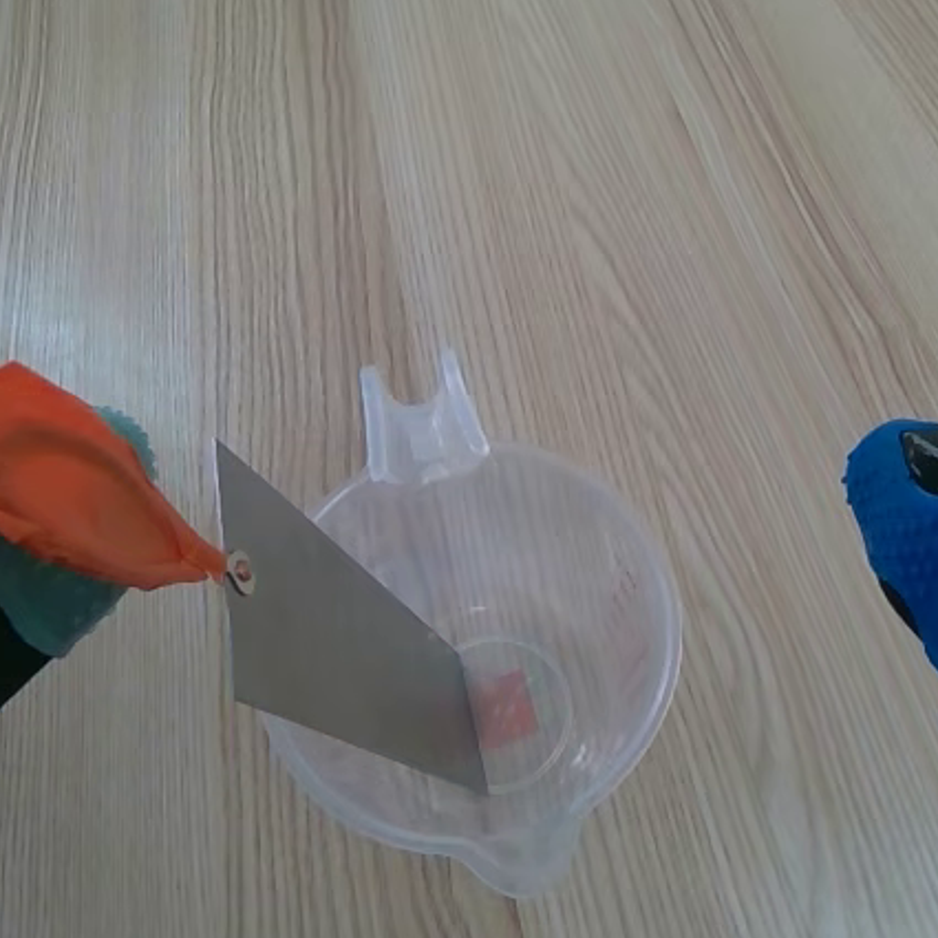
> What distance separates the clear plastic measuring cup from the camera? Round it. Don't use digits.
Eleven inches
